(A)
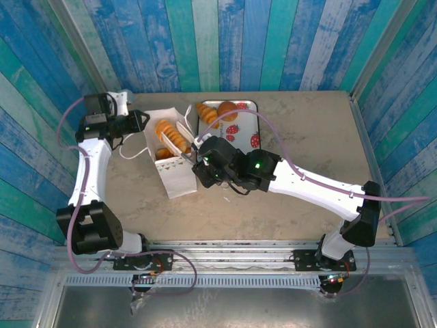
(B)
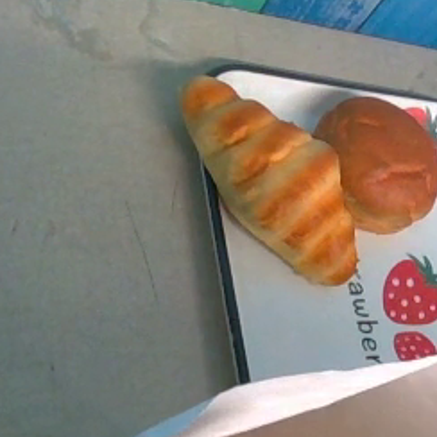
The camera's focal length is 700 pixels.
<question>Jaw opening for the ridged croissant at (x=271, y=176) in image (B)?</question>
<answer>Around 6.7 centimetres across.</answer>
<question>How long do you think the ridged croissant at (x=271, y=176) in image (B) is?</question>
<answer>Estimated 13.6 centimetres.</answer>
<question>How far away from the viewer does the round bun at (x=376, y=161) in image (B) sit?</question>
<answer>The depth is 44.6 centimetres.</answer>
